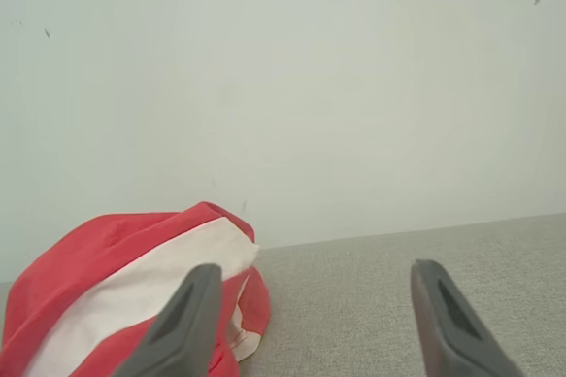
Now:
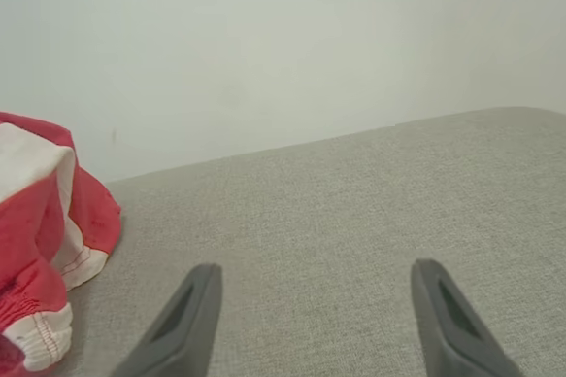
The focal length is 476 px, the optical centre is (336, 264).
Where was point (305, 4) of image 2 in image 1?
[434, 100]
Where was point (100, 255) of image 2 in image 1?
[254, 336]
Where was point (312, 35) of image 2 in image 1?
[437, 128]
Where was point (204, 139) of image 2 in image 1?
[325, 216]
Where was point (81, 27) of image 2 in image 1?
[231, 114]
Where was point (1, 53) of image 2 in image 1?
[161, 132]
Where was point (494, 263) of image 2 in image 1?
out of view
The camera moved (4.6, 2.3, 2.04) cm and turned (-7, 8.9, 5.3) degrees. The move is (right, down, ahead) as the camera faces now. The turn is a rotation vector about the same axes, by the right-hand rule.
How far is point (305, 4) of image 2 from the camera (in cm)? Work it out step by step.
Match in image 1: (434, 100)
Lens distortion: small
Without the rotation = (434, 100) rotated by (7, -8.9, -5.3) degrees = (343, 30)
Shift in x = 343 - 305 = 38 px
Pixels from centre = 343 - 336 = 7 px
Depth = (focal length · move right - pixels from centre · move ahead) / shift = (476 · 4.6 - 7 · 2.04) / 38 = (2189.6 - 14.28) / 38 = 2175.32 / 38 = 57.2 cm
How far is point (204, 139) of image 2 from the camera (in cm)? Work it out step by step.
Match in image 1: (325, 216)
Lens distortion: small
Without the rotation = (325, 216) rotated by (7, -8.9, -5.3) degrees = (242, 160)
Shift in x = 242 - 204 = 38 px
Pixels from centre = 242 - 336 = -94 px
Depth = (focal length · move right - pixels from centre · move ahead) / shift = (476 · 4.6 - (-94) · 2.04) / 38 = (2189.6 - (-191.76)) / 38 = 2381.36 / 38 = 62.7 cm
